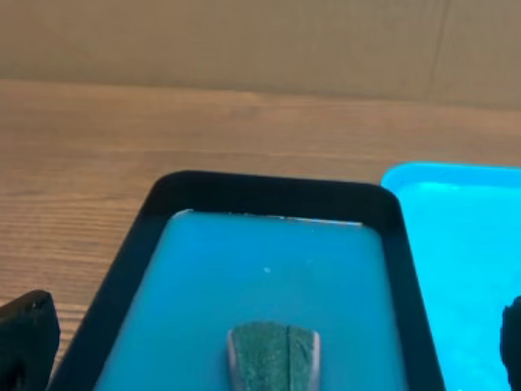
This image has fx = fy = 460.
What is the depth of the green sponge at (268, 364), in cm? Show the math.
True size ≈ 4.8 cm
Endpoints: (229, 364), (318, 364)
Size in the image = 318 - 229 = 89 px
Depth = focal length · true size / size in the image = 460 · 4.8 / 89 = 24.8 cm
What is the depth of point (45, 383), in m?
0.09
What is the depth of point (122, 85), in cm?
62.3
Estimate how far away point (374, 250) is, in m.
0.35
